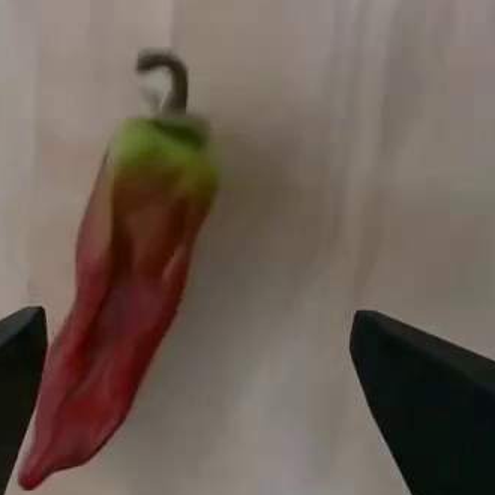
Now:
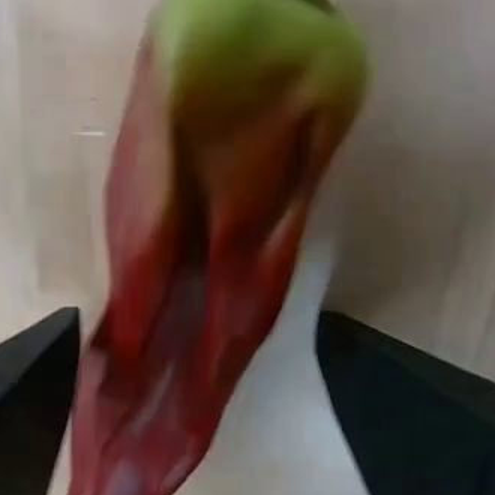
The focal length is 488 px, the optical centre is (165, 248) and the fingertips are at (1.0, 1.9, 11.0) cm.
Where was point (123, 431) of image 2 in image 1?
[72, 396]
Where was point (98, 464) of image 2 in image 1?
[54, 420]
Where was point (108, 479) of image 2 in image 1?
[59, 434]
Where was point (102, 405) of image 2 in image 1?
[62, 374]
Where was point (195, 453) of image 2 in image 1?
[119, 416]
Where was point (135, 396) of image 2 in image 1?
[82, 370]
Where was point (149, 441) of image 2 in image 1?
[88, 406]
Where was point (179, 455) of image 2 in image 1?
[108, 416]
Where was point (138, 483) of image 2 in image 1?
[79, 438]
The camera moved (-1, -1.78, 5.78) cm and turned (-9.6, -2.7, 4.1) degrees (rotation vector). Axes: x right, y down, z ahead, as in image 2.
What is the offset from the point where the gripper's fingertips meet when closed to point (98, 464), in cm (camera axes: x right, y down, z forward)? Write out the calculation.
Match in image 1: (54, 420)
Lens distortion: small
Corrected for the turn = (54, 420) rotated by (9.6, 2.7, -4.1) degrees = (91, 338)
Shift in y = 338 - 464 = -126 px
Pixels from centre = 338 - 248 = 90 px
Depth = (focal length * move down - pixels from centre * move ahead) / shift = (488 * (-1.78) - 90 * 5.78) / (-126) = (-868.64 - 520.2) / (-126) = -1388.84 / (-126) = 11.0 cm
Right of the camera = (x - centre x) * depth / focal length = (98 - 165) * 11.0 / 488 = -1.5 cm
Down from the camera = (y - centre y) * depth / focal length = (464 - 248) * 11.0 / 488 = 4.9 cm
From the fingertips = (right, down, depth) - fingertips = (-1.5, 4.9, 11.0) - (1.0, 1.9, 11.0) = (-2.5, 3.0, 0.0) cm
Is that point where the fingertips would close? no
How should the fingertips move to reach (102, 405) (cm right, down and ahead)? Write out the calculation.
Match in image 1: (62, 374)
Lens distortion: small
Corrected for the turn = (62, 374) rotated by (9.6, 2.7, -4.1) degrees = (95, 295)
Shift in y = 295 - 405 = -110 px
Pixels from centre = 295 - 248 = 47 px
Depth = (focal length * move down - pixels from centre * move ahead) / shift = (488 * (-1.78) - 47 * 5.78) / (-110) = (-868.64 - 271.66) / (-110) = -1140.3 / (-110) = 10.4 cm
Right of the camera = (x - centre x) * depth / focal length = (102 - 165) * 10.4 / 488 = -1.3 cm
Down from the camera = (y - centre y) * depth / focal length = (405 - 248) * 10.4 / 488 = 3.3 cm
From the fingertips = (right, down, depth) - fingertips = (-1.3, 3.3, 10.4) - (1.0, 1.9, 11.0) = (-2.3, 1.4, -0.6) cm
Is that point where the fingertips would close? maybe
